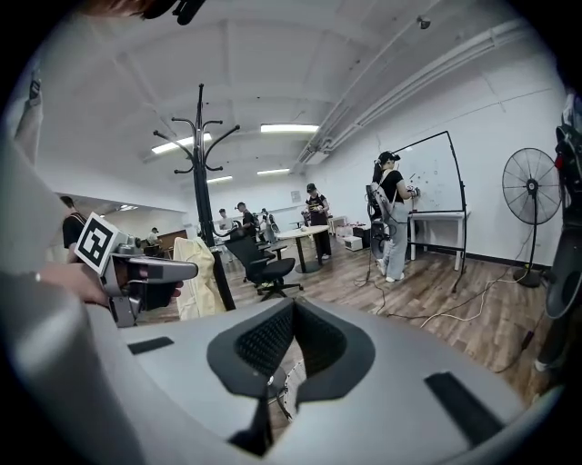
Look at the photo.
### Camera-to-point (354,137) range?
3.14 m.

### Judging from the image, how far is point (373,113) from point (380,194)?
I'd say 1.98 m.

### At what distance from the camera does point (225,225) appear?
Around 3.94 m.

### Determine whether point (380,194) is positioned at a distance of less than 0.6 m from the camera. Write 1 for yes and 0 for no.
0

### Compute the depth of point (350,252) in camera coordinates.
Estimated at 2.95 m.

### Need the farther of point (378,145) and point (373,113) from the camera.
Farther: point (378,145)

